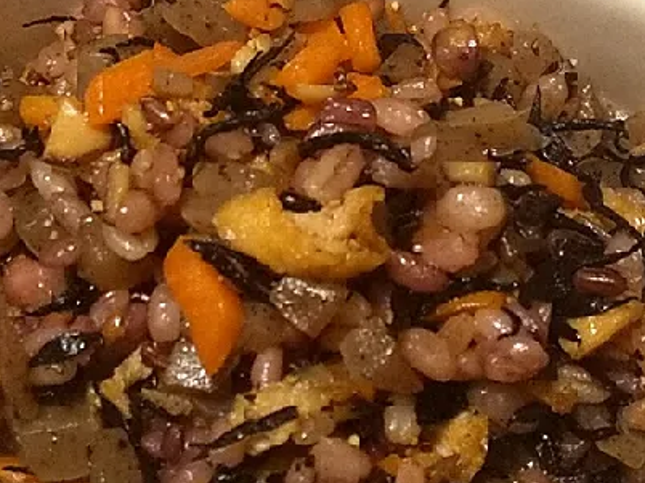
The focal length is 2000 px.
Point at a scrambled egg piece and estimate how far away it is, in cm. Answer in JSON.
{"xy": [305, 233], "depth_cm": 29.3}
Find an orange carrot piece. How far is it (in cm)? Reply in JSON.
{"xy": [206, 305], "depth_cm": 29.5}
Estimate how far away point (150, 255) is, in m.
0.304
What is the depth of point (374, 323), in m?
0.298
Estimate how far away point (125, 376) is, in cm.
30.1
